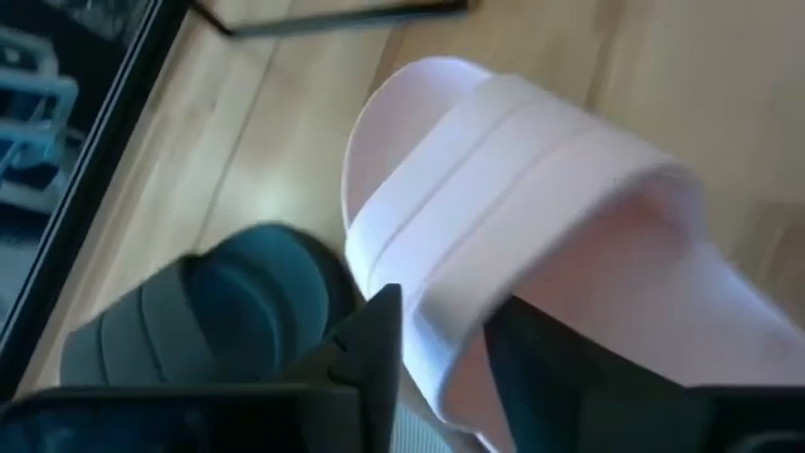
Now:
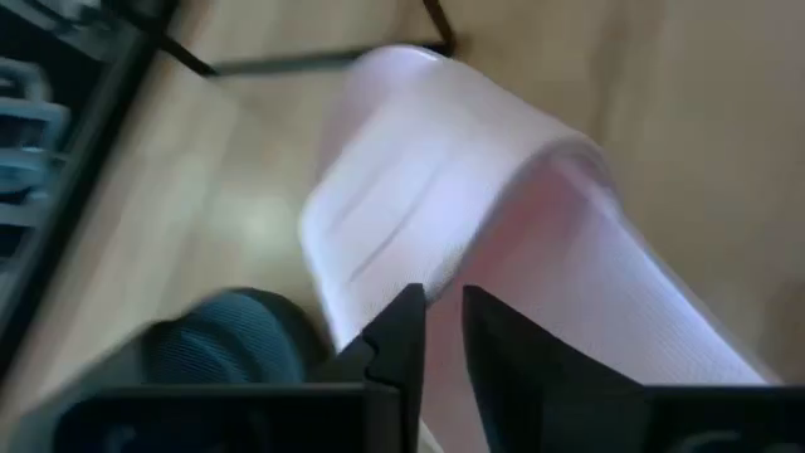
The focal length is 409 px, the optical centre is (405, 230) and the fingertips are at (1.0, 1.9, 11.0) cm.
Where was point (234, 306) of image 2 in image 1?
[266, 241]
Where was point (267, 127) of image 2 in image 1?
[289, 86]
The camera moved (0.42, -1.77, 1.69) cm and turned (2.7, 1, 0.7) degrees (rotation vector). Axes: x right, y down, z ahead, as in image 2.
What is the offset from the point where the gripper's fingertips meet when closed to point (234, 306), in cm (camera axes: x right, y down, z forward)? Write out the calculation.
Same point in image 1: (266, 241)
Lens distortion: small
Without the rotation = (266, 241) rotated by (-2.7, -1, -0.7) degrees = (258, 262)
Disparity in y = 262 − 306 = -44 px
Pixels from centre = 262 − 230 = 32 px
Depth = (focal length × move down − pixels from centre × move ahead) ÷ disparity = (409 × (-1.77) − 32 × 1.69) ÷ (-44) = (-723.93 − 54.08) ÷ (-44) = -778.01 ÷ (-44) = 17.7 cm
Right of the camera = (x − centre x) × depth ÷ focal length = (234 − 405) × 17.7 ÷ 409 = -7.4 cm
Down from the camera = (y − centre y) × depth ÷ focal length = (306 − 230) × 17.7 ÷ 409 = 3.3 cm
Offset = (right, down, depth) − fingertips = (-7.4, 3.3, 17.7) − (1.0, 1.9, 11.0) = (-8.4, 1.4, 6.7) cm
Between the fingers? no
